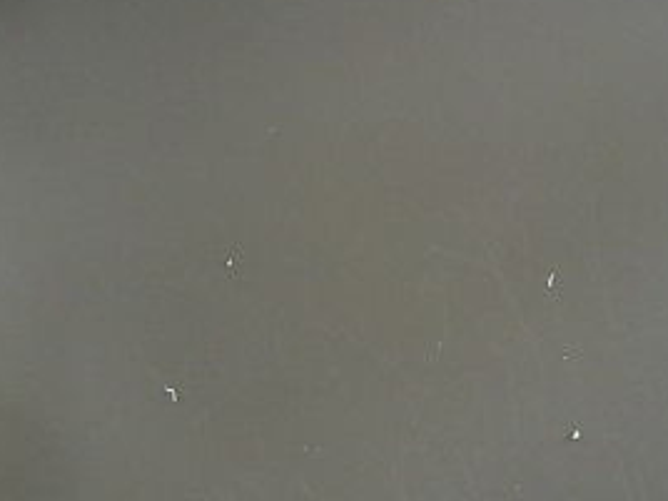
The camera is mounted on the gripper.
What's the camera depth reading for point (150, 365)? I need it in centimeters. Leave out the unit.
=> 53
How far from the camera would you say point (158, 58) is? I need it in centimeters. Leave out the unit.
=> 58
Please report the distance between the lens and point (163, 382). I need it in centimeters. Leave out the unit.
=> 53
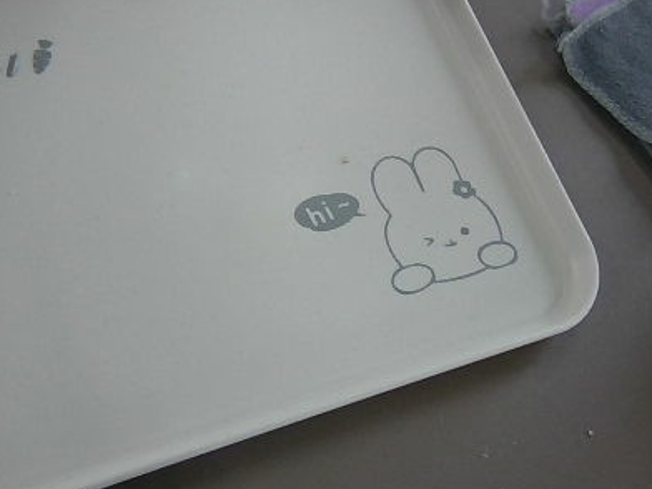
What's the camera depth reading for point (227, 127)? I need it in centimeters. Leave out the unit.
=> 33
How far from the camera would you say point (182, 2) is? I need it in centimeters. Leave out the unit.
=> 35
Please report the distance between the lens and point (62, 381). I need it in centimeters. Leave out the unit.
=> 27
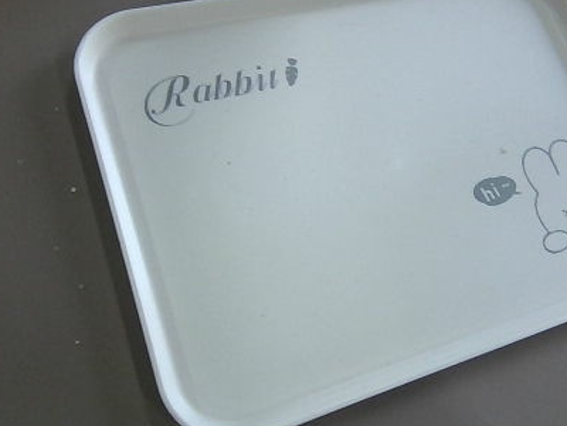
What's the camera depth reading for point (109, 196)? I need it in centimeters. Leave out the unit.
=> 31
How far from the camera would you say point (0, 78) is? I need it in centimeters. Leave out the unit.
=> 32
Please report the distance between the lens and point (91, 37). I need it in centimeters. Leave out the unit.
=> 33
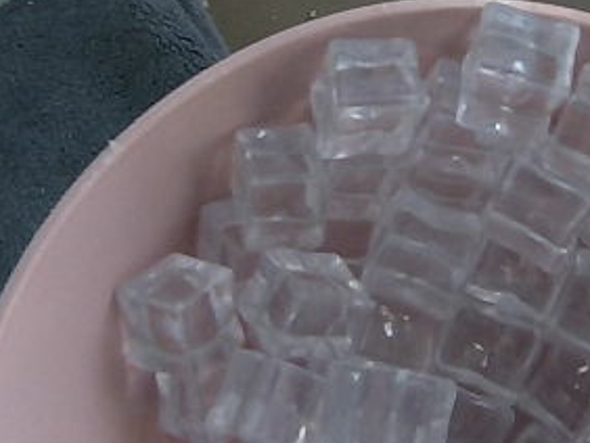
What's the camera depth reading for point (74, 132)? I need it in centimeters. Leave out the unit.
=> 32
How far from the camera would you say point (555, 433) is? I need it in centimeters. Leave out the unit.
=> 24
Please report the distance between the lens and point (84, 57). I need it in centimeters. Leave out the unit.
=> 33
